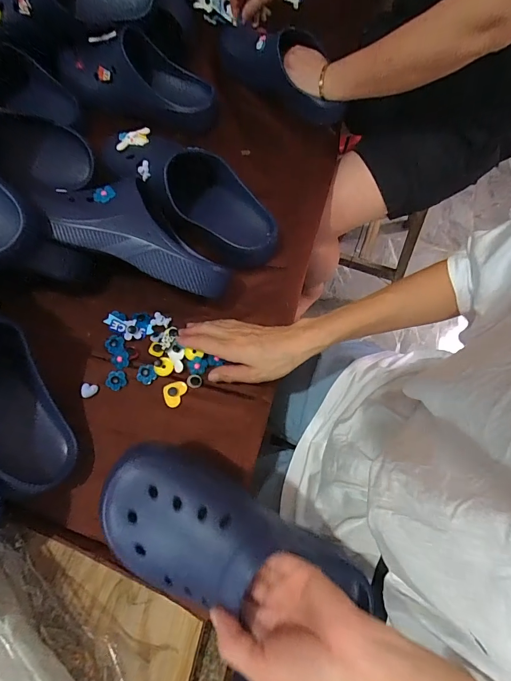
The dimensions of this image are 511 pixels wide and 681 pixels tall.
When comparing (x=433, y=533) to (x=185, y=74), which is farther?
(x=185, y=74)

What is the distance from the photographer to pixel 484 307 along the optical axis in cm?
36.4

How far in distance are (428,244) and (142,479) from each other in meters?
1.354

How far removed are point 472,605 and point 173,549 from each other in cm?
22.1

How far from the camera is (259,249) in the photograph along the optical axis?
0.504 m

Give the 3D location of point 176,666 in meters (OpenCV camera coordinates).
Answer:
(-0.078, 0.322, 0.358)

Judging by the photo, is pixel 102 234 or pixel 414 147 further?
pixel 414 147

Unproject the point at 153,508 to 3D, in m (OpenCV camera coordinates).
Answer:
(-0.087, 0.143, 0.310)

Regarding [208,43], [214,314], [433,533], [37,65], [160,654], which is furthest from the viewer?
[208,43]

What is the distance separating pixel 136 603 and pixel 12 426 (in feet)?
0.755

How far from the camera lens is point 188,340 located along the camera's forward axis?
0.443 meters

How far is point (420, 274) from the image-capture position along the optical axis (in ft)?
1.375

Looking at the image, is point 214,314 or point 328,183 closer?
point 214,314

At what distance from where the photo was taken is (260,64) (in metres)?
0.632

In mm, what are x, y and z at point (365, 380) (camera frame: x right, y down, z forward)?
(167, 61, 552)

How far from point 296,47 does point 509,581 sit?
747 mm

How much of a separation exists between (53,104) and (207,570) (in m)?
0.757

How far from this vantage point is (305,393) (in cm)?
56.2

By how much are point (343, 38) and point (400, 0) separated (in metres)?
0.150

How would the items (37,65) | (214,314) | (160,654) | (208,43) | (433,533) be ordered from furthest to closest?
(208,43) > (37,65) > (214,314) > (160,654) > (433,533)

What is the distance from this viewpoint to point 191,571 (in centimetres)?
30.5

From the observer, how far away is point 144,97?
0.590 meters

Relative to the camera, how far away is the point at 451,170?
69.1 cm
